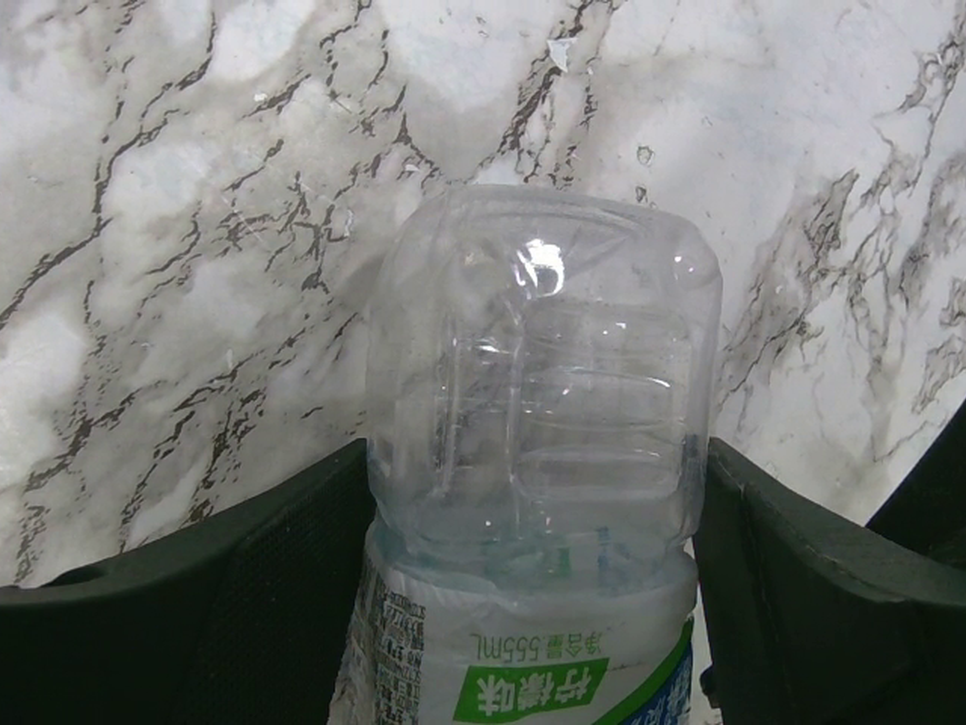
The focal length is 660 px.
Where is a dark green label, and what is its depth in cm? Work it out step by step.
Location: (506, 694)
Edge pixels: (459, 696), (596, 688)
Size in pixels = √((596 - 459)² + (696 - 688)²) = 137 px
Real size ≈ 2.2 cm
Distance from the camera = focal length × real size / size in pixels = 660 × 2.2 / 137 = 10.6 cm
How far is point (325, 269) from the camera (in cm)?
14.9
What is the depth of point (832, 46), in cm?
23.8
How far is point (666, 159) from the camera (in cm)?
19.9
